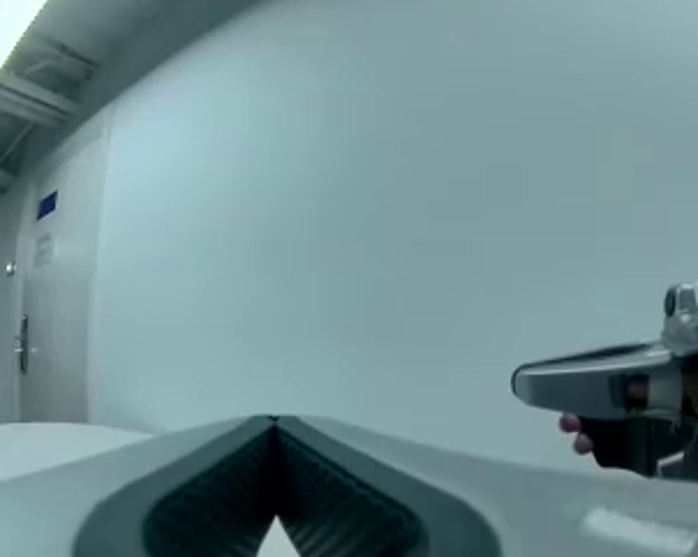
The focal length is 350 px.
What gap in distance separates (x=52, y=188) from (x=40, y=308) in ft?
2.17

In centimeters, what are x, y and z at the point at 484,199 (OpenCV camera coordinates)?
(26.0, -14.4, 65.6)

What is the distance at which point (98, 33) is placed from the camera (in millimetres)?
1164

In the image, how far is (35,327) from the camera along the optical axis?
132.8 cm

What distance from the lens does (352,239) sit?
0.75 m

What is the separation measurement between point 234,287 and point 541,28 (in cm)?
92.8

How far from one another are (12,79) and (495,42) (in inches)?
77.12

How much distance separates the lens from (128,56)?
1.22 meters

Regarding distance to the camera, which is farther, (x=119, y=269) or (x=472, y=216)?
(x=119, y=269)

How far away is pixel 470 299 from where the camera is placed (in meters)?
0.66

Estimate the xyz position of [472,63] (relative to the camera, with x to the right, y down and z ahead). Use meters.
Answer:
(0.282, -0.446, 0.671)

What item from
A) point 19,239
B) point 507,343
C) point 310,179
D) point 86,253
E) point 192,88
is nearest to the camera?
point 507,343

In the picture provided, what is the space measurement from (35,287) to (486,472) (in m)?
2.09

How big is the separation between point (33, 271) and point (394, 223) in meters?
1.89

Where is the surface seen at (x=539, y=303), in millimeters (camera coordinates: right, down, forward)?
(338, 48, 611)

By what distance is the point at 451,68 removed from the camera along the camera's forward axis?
27.07 inches

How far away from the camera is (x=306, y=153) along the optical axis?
807 mm

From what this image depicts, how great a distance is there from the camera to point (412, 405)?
26.52 inches

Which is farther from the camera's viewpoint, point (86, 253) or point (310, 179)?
point (86, 253)

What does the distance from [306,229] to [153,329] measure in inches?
23.21

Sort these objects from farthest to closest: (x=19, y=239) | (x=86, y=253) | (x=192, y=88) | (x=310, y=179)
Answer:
(x=19, y=239) > (x=86, y=253) > (x=192, y=88) > (x=310, y=179)

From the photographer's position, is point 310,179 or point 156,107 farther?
point 156,107

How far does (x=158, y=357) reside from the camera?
3.088 ft
